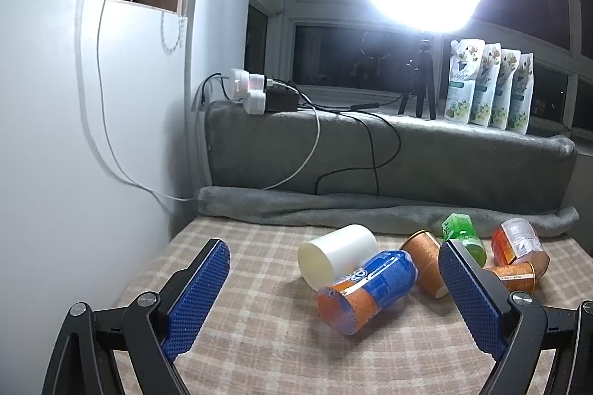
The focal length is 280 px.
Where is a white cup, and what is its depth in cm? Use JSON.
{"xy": [328, 258], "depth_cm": 31.0}
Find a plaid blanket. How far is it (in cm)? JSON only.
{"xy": [403, 382], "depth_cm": 20.7}
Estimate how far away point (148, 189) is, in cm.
39.9
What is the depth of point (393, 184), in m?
0.51
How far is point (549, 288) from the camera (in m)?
0.32
